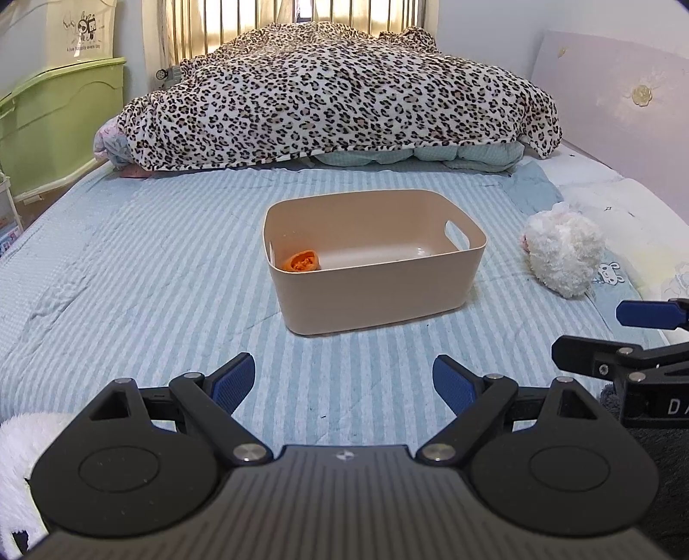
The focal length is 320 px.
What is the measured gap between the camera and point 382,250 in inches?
22.78

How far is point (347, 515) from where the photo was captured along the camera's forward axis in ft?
0.141

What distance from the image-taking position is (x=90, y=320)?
41.0cm

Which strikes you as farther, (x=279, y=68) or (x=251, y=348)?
(x=279, y=68)

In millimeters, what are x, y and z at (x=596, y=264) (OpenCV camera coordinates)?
(434, -27, 429)

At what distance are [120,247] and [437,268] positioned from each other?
2.068ft

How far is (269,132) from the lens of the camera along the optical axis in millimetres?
825

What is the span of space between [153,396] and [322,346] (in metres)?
0.333

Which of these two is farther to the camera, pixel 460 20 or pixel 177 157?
pixel 460 20

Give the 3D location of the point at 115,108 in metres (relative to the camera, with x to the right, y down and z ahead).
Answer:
(-1.096, -0.820, 1.072)

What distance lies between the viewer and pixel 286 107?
2.596 ft

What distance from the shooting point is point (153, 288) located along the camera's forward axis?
480 millimetres

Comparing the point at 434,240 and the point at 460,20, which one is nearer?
the point at 434,240

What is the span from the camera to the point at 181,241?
23.05 inches

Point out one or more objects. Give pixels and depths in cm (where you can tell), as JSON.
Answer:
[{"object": "white fluffy plush toy", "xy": [562, 254], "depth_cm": 45.7}, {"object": "beige plastic bin", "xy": [379, 301], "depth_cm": 39.3}, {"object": "pale panel", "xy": [611, 94]}, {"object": "leopard-print blanket", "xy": [336, 94], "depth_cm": 77.6}]

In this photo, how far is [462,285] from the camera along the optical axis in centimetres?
42.2

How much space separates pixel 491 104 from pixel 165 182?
101.1 centimetres

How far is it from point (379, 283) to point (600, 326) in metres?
0.413
